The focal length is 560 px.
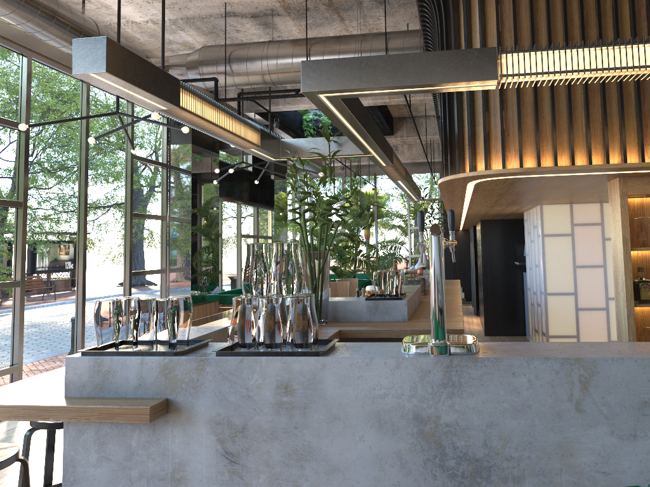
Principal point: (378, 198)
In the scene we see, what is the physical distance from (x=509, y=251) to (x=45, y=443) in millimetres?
7292

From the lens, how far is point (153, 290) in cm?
839

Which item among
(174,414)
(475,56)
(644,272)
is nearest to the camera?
(174,414)

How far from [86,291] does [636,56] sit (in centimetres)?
667

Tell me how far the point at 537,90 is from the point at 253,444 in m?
2.63

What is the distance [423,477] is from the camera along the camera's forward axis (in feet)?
6.40

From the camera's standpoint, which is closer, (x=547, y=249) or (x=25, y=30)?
(x=25, y=30)

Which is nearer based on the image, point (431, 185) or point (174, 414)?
point (174, 414)

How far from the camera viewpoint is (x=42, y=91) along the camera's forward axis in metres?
6.25

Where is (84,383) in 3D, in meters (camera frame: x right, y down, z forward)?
(-1.12, 0.71, 2.15)

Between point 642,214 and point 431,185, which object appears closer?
point 642,214

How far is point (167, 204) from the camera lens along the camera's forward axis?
345 inches

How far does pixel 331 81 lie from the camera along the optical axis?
2.58 meters

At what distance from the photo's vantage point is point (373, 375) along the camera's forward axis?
2001 millimetres

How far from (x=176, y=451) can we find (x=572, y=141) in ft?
8.81

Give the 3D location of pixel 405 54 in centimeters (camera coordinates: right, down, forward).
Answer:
(12, -65, 254)

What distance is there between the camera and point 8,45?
5.72 m

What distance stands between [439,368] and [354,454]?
43 centimetres

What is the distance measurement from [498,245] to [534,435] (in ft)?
26.7

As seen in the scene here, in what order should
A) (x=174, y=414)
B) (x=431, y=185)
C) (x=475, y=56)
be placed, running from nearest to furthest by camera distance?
(x=174, y=414) < (x=475, y=56) < (x=431, y=185)

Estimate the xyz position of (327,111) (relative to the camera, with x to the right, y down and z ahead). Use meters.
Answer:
(-0.27, -0.46, 2.98)

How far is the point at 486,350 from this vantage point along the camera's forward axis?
6.84 ft

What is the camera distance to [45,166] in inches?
246
